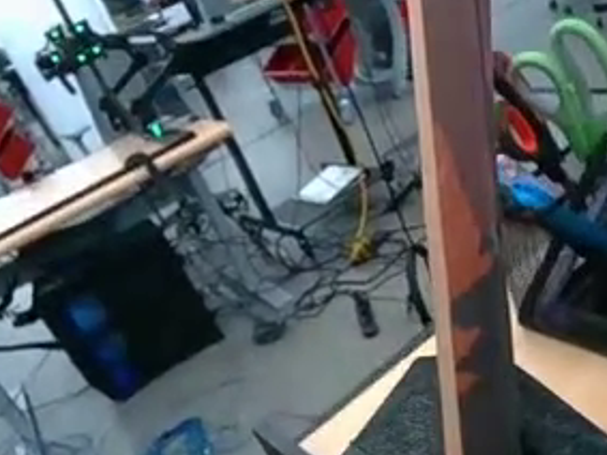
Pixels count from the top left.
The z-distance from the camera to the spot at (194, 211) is 3.04 m.
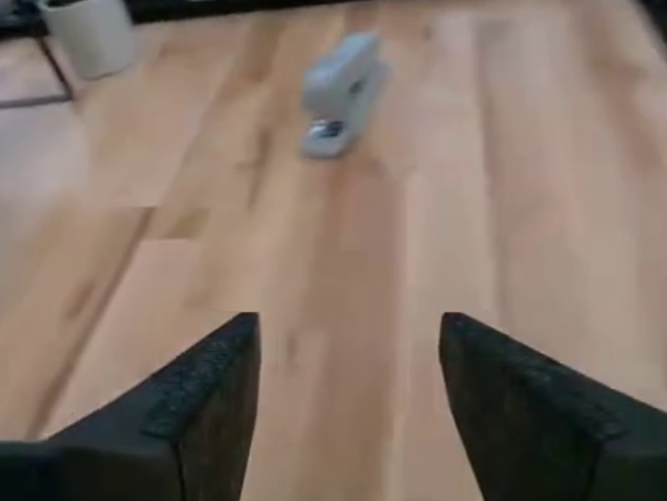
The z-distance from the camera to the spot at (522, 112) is 0.39 m.
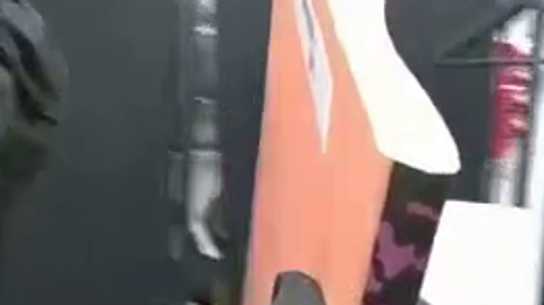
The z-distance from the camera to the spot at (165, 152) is 1.32 m.
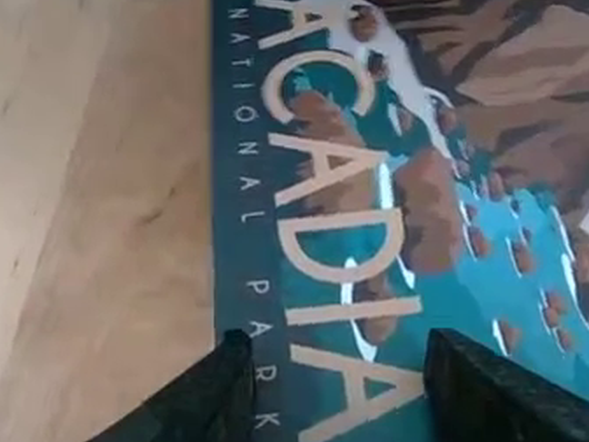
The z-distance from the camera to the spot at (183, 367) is 0.11 m.
